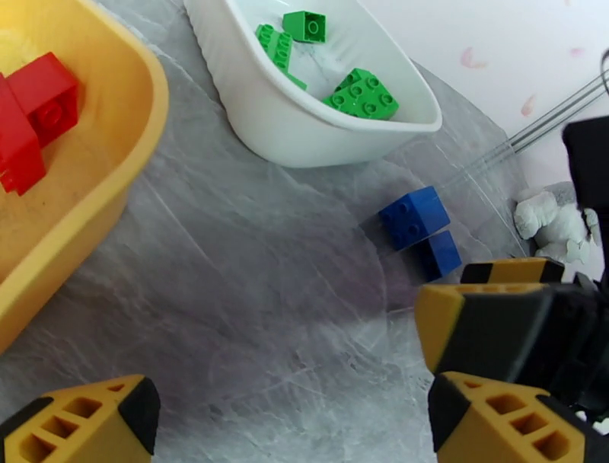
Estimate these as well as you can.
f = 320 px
**Question:** From the camera's view, which side of the red lego near (x=52, y=84) should I push, left or right, to slide it toward the blue lego near (x=417, y=214)?
**Answer:** left

**Question:** If this photo were rotated 180 degrees, which side of the blue lego near (x=417, y=214) would the red lego near (x=52, y=84) be on: left or right?
**Answer:** right

**Question:** If the photo is cropped starting at the upper edge, would the blue lego near (x=417, y=214) be removed before the red lego near (x=52, y=84)?
**Answer:** no

